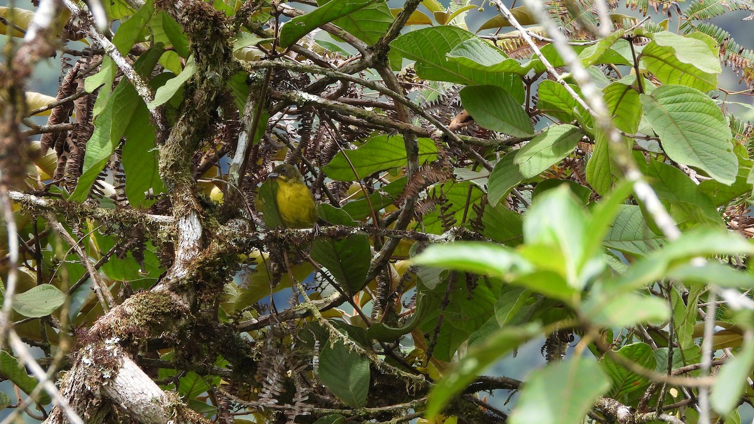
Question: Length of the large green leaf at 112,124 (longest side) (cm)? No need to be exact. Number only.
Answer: 18

